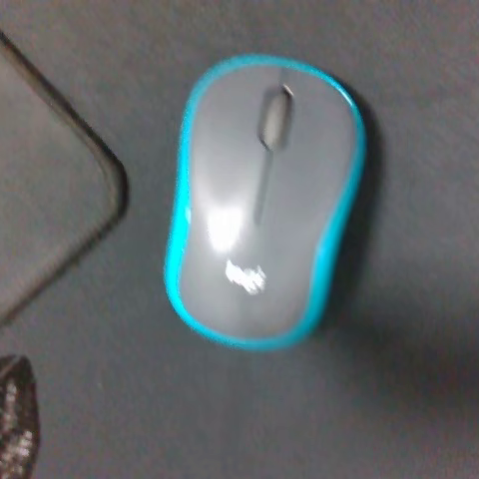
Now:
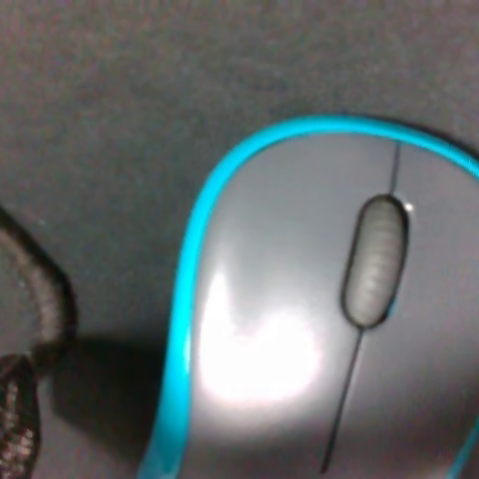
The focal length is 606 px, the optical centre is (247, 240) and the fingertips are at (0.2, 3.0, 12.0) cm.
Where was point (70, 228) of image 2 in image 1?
[125, 136]
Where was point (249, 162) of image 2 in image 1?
[212, 86]
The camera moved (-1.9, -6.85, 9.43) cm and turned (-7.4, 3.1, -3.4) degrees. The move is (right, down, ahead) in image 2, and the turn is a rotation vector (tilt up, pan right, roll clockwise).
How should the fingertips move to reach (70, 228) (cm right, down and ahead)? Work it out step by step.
In image 1: (125, 136)
Lens distortion: small
Without the rotation = (125, 136) rotated by (7.4, -3.1, 3.4) degrees = (95, 43)
Parallax in y = 43 - 228 = -185 px
Pixels from centre = 43 - 240 = -197 px
Depth = (focal length * move down - pixels from centre * move ahead) / parallax = (606 * (-6.85) - (-197) * 9.43) / (-185) = (-4151.1 - (-1857.71)) / (-185) = -2293.39 / (-185) = 12.4 cm
Right of the camera = (x - centre x) * depth / focal length = (70 - 247) * 12.4 / 606 = -3.6 cm
Down from the camera = (y - centre y) * depth / focal length = (228 - 240) * 12.4 / 606 = -0.2 cm
Offset = (right, down, depth) - fingertips = (-3.6, -0.2, 12.4) - (0.2, 3.0, 12.0) = (-3.8, -3.2, 0.4) cm
Would closing now pinch that exact spot? no
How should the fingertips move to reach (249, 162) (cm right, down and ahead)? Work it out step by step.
In image 1: (212, 86)
Lens distortion: small
Without the rotation = (212, 86) rotated by (7.4, -3.1, 3.4) degrees = (189, -4)
Parallax in y = -4 - 162 = -166 px
Pixels from centre = -4 - 240 = -244 px
Depth = (focal length * move down - pixels from centre * move ahead) / parallax = (606 * (-6.85) - (-244) * 9.43) / (-166) = (-4151.1 - (-2300.92)) / (-166) = -1850.18 / (-166) = 11.1 cm
Right of the camera = (x - centre x) * depth / focal length = (249 - 247) * 11.1 / 606 = 0.0 cm
Down from the camera = (y - centre y) * depth / focal length = (162 - 240) * 11.1 / 606 = -1.4 cm
Offset = (right, down, depth) - fingertips = (0.0, -1.4, 11.1) - (0.2, 3.0, 12.0) = (-0.2, -4.4, -0.9) cm
Would closing now pinch that exact spot? no
